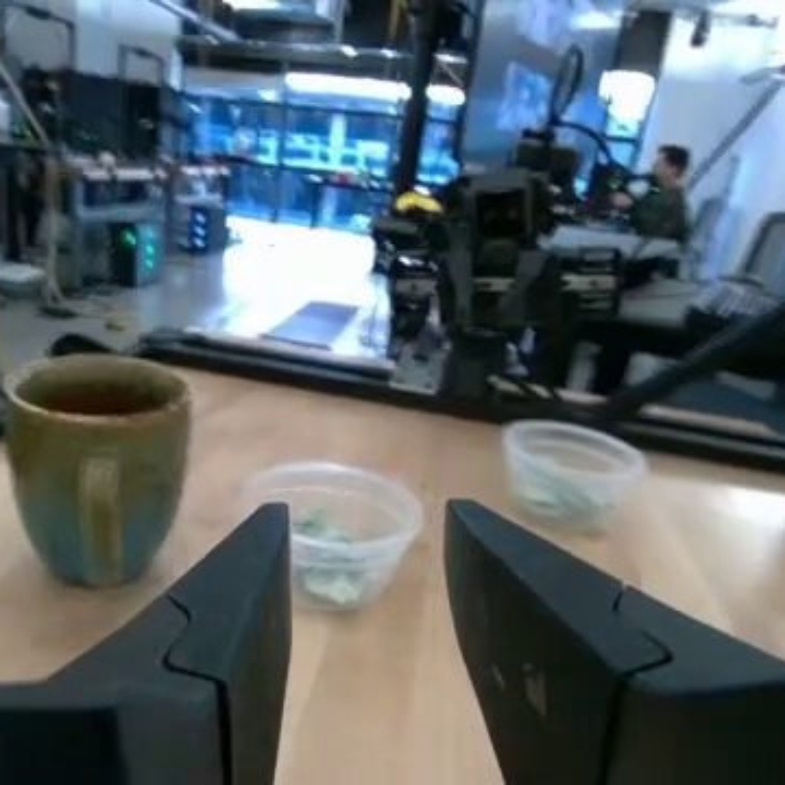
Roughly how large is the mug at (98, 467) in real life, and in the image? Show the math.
Actual size ≈ 13.8 cm
Edge pixels: (98, 354), (98, 585)
Size in the image = 585 - 354 = 231 px
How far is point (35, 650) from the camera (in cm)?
34.5
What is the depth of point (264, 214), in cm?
497.0
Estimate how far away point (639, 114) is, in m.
4.723
